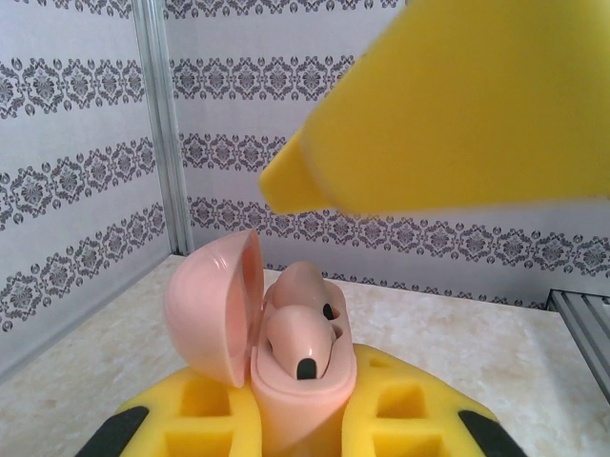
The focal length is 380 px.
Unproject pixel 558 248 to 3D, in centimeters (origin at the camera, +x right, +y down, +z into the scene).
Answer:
(42.7, 2.9, 61.0)

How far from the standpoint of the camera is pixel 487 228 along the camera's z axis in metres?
0.633

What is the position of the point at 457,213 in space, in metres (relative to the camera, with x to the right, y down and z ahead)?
(0.270, -0.030, 0.633)

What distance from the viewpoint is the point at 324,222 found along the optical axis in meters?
0.723

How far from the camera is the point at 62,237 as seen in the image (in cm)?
56.5

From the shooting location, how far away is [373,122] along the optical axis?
0.152 feet

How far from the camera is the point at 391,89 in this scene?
4.4 centimetres

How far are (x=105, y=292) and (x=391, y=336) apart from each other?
1.613 ft

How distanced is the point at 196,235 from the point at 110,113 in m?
0.305

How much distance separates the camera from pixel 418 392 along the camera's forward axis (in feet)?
0.221

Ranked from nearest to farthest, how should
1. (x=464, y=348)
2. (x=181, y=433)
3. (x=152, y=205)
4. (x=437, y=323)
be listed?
(x=181, y=433) < (x=464, y=348) < (x=437, y=323) < (x=152, y=205)

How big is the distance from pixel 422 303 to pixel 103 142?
59.0 cm

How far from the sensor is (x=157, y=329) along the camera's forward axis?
0.556m

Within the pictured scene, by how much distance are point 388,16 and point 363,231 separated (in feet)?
1.167

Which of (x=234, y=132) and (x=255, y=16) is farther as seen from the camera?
(x=234, y=132)

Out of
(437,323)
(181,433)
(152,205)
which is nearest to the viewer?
(181,433)

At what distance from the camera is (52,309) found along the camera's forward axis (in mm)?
562

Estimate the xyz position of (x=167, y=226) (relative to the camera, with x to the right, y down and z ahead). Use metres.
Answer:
(-0.282, -0.012, 0.805)

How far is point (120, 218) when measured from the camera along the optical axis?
0.675 meters

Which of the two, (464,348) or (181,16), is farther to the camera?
(181,16)

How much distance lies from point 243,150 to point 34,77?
1.103 feet

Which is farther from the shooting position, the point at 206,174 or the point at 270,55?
the point at 206,174

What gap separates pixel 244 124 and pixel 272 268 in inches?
11.77
